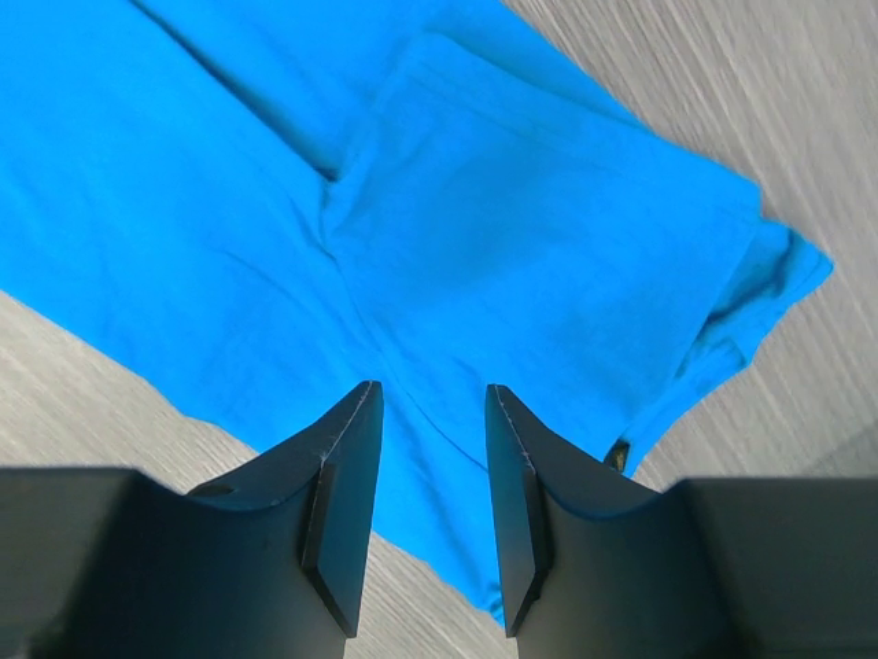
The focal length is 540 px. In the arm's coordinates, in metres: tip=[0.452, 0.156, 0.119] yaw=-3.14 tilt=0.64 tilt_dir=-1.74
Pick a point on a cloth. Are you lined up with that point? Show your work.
Cloth: pixel (276, 202)
Spot straight below the gripper: (407, 318)
Error right in the picture: about -0.055 m
Error up in the picture: about 0.050 m
Picture right, in the arm's axes = (cos(yaw), sin(yaw)) = (cos(-3.14), sin(-3.14)) = (-1.000, -0.002)
Picture up, in the arm's axes = (-sin(yaw), cos(yaw)) = (0.002, -1.000)
Move = error right * picture right + error up * picture up = -0.055 * (-1.000, -0.002) + 0.050 * (0.002, -1.000) = (0.055, -0.050) m
Target = tip + move = (0.452, 0.156) + (0.055, -0.050) = (0.507, 0.106) m
Length of the move = sqrt(0.055^2 + (-0.050)^2) = 0.074 m
Lined up (within 0.02 m)? 0.074 >= 0.02, so no
